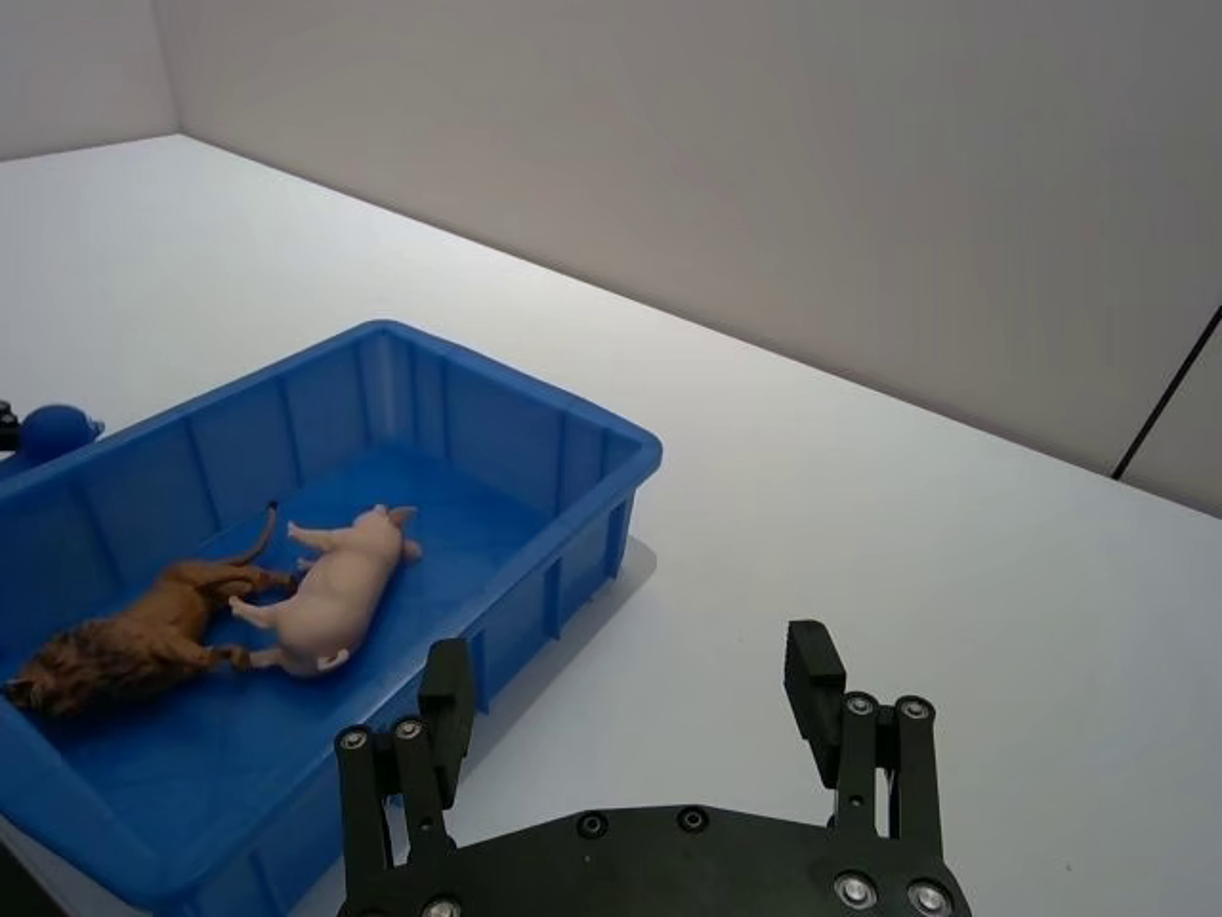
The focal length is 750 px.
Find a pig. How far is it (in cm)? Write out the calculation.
Pixel: (335, 591)
Opposite edges: (262, 667), (384, 505)
Apparent size = sqrt((384 - 262)^2 + (667 - 505)^2) = 203 px
Actual size ≈ 8.6 cm
Depth = focal length * actual size / apparent size = 750 * 8.6 / 203 = 31.8 cm
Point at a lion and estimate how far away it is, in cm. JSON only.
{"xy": [125, 640], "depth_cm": 26.3}
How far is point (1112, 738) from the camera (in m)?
0.32
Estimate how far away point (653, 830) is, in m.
0.11
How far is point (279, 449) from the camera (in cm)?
36.3
